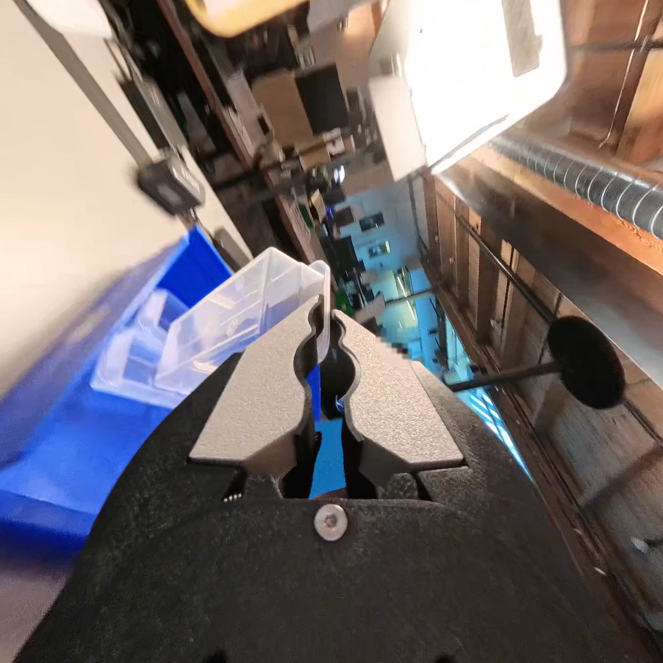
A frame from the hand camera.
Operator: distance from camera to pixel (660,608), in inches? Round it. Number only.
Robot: 137
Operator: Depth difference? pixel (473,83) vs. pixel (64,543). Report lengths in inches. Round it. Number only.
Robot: 6
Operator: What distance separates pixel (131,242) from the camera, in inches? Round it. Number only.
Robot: 14
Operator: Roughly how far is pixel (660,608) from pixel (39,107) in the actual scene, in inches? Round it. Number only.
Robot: 260
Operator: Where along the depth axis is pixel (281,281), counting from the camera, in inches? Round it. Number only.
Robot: 6
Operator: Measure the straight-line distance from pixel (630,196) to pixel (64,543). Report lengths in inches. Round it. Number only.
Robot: 99
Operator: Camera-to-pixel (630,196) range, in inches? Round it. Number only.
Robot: 62
